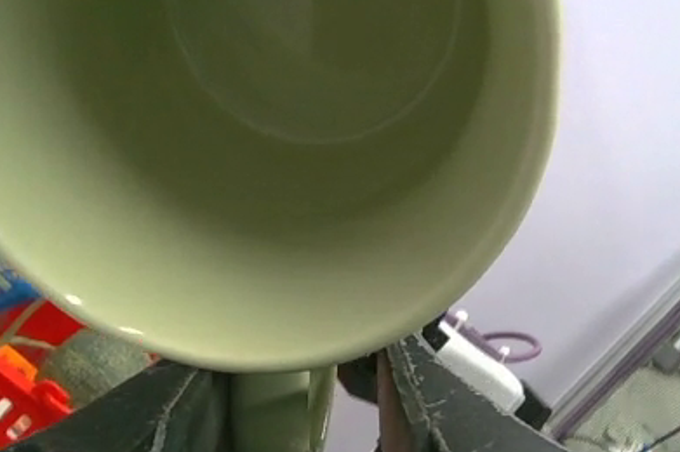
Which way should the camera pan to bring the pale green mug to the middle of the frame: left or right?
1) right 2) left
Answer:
2
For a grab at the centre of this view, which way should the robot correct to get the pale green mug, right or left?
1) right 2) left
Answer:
2
